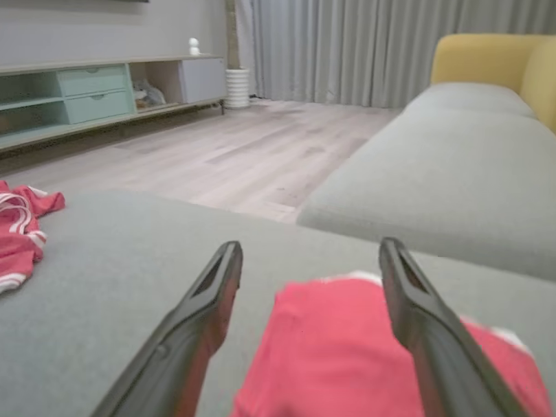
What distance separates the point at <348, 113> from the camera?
around 3.22 m
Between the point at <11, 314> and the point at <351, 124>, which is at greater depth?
the point at <351, 124>
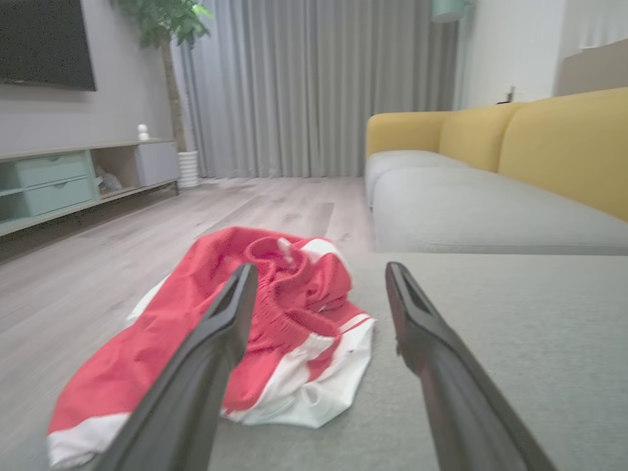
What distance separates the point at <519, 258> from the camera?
around 0.46 m
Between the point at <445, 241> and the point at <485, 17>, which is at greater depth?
the point at <485, 17>
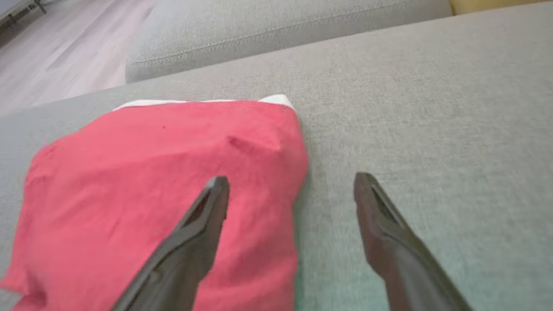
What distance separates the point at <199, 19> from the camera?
around 0.52 m
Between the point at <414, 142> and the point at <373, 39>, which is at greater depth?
the point at <373, 39>
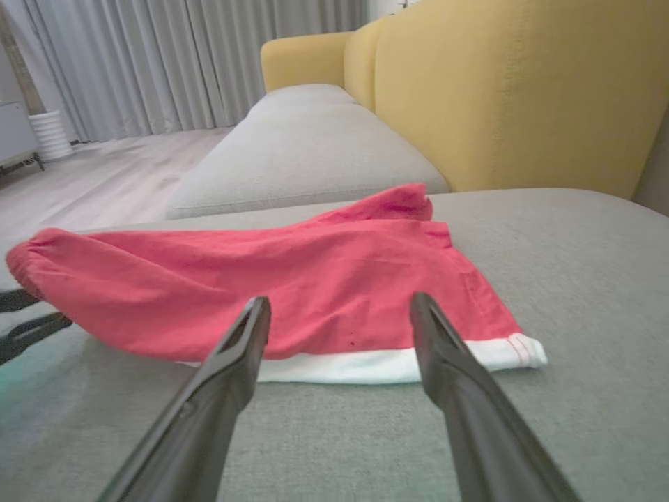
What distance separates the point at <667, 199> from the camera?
around 0.57 m
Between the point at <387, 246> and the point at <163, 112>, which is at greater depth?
the point at <163, 112>
